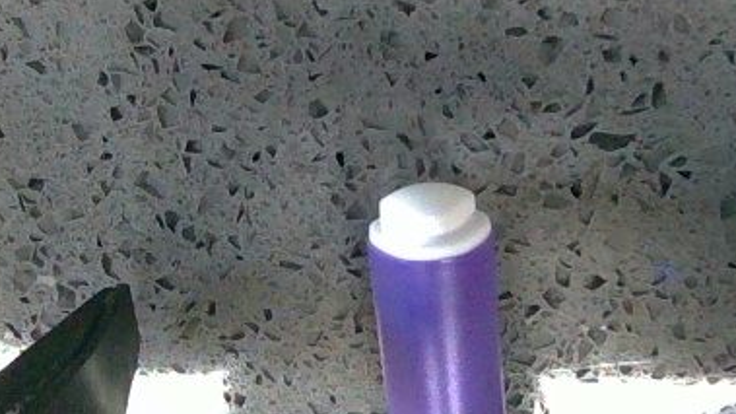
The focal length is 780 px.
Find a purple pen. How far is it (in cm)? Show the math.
Location: (430, 241)
Edge pixels: (389, 401), (501, 389)
Size in pixels = √((501 − 389)² + (401 − 389)²) = 113 px
Real size ≈ 1.4 cm
Distance = focal length × real size / size in pixels = 780 × 1.4 / 113 = 9.7 cm
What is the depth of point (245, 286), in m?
0.107
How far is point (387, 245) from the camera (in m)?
0.094
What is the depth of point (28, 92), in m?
0.102
